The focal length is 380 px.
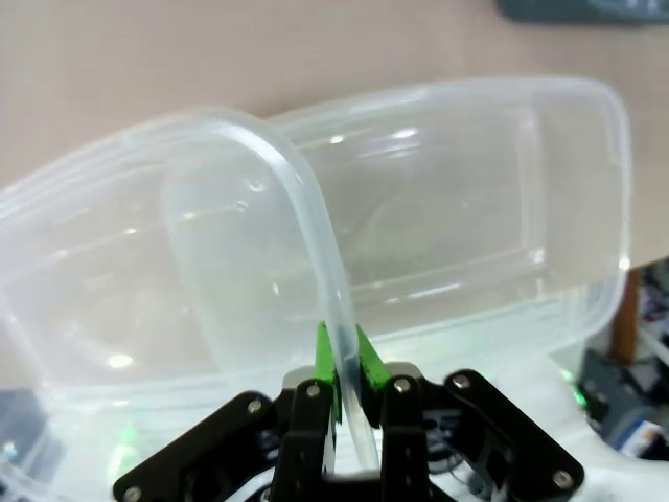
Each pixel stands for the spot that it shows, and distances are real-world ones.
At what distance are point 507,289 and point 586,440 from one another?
0.907ft

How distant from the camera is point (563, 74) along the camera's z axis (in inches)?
11.23

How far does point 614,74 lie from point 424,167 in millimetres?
242

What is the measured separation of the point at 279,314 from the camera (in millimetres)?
339

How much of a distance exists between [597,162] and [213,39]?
382 millimetres

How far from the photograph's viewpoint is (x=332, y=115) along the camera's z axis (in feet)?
0.970

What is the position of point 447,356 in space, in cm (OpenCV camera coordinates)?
(11.8, 10.3, 37.8)

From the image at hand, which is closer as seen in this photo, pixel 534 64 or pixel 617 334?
pixel 534 64

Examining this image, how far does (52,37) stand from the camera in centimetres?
24.6

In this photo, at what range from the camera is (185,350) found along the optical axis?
0.360 meters

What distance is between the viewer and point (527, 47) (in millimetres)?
276

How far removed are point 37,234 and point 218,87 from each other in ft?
0.792

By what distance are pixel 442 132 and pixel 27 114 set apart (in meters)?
0.403

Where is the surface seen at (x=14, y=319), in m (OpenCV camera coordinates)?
(-0.408, 0.078, 0.354)

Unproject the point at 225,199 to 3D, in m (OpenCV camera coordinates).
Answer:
(-0.088, -0.047, 0.294)

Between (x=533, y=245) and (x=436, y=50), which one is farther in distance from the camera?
(x=533, y=245)

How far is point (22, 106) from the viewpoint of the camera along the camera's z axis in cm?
26.6

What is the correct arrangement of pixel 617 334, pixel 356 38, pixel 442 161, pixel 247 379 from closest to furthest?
pixel 356 38
pixel 442 161
pixel 247 379
pixel 617 334

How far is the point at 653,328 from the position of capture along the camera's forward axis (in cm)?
148.5

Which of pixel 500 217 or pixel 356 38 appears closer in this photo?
pixel 356 38

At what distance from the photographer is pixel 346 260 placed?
1.116 ft

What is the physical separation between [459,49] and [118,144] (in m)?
0.306

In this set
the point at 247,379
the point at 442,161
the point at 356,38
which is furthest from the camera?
the point at 247,379
